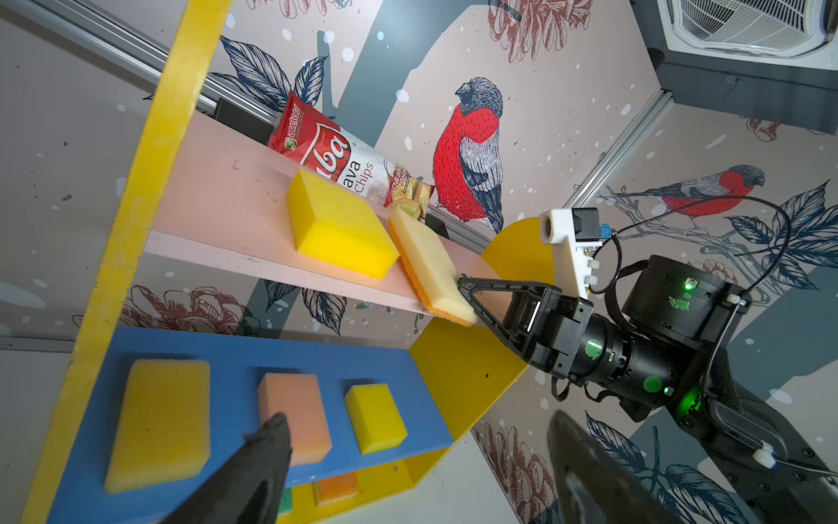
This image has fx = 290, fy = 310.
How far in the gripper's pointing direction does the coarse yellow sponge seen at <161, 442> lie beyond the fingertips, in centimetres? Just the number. 11.2
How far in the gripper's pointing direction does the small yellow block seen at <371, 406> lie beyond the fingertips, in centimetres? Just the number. 24.2
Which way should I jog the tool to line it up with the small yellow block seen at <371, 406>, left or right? left
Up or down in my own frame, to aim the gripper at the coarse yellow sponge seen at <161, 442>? down
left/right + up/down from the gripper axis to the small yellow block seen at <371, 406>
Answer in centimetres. 6.6 left, 30.2 down
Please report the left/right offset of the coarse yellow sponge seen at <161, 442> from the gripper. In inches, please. 9.2 left
